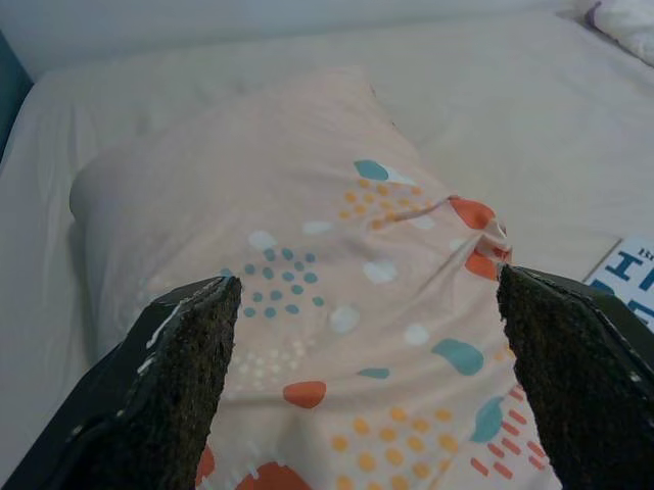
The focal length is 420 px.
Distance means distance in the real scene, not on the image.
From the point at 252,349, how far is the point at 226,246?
7.6 centimetres

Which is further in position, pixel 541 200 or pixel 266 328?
pixel 541 200

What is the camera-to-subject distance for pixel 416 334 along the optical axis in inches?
9.26

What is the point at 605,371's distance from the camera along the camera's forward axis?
0.066m

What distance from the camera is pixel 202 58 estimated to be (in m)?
0.812

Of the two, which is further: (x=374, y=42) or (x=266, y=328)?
(x=374, y=42)

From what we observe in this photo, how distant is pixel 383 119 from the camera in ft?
1.414

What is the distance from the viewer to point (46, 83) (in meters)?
0.757

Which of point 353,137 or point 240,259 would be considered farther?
point 353,137

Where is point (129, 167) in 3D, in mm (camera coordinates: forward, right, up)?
(374, -182, 73)

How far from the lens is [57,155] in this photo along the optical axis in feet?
2.027

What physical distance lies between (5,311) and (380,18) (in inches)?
33.32

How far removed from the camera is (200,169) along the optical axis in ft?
1.111

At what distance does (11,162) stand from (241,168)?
486mm

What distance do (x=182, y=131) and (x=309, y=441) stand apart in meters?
0.299

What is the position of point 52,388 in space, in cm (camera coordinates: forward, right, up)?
(39.9, -26.8, -13.4)

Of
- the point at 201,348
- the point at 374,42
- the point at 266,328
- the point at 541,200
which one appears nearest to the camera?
the point at 201,348

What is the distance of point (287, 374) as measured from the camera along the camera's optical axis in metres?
0.234

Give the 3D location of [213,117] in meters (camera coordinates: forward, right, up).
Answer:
(0.394, -0.112, 0.124)

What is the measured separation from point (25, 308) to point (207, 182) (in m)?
0.297

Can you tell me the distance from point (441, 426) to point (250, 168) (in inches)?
8.98

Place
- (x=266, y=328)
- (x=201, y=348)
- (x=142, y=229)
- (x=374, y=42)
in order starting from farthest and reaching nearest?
(x=374, y=42) → (x=142, y=229) → (x=266, y=328) → (x=201, y=348)

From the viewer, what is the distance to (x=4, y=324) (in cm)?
44.6
